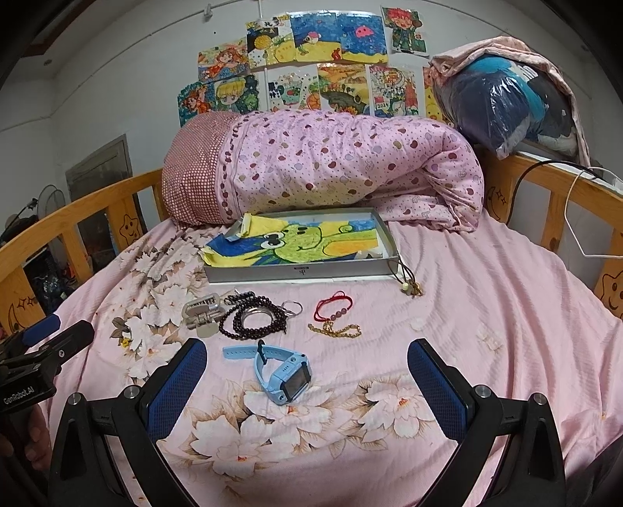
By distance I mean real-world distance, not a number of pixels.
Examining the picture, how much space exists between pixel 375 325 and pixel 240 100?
4.264 feet

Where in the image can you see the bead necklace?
(253,322)

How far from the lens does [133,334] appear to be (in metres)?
0.30

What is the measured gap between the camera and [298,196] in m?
0.55

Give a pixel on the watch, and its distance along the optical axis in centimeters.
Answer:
(288,373), 20.9 centimeters

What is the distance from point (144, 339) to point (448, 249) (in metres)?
0.57

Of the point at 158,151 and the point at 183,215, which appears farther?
the point at 158,151

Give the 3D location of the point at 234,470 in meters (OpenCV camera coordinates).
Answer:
(-0.060, 0.166, 0.142)

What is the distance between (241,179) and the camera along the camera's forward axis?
0.55 metres

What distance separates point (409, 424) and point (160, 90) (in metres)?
1.76

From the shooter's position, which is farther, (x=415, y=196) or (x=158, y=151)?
(x=158, y=151)

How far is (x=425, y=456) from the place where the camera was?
136mm

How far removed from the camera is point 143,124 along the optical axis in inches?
40.82

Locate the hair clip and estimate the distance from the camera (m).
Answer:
(203,312), 0.306 m

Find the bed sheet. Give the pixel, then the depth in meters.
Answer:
[487,273], 0.322 meters

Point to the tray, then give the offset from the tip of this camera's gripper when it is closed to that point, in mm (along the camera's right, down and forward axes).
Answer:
(296, 273), offset (-19, -33, 267)

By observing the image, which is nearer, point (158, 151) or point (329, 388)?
point (329, 388)

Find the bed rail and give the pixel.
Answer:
(78, 211)

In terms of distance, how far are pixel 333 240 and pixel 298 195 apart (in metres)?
0.14

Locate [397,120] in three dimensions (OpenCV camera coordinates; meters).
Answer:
(0.239, -0.398, 0.508)

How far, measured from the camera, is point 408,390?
0.659 ft

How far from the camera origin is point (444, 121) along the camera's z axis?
100.0cm

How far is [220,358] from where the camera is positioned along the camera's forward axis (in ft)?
0.87
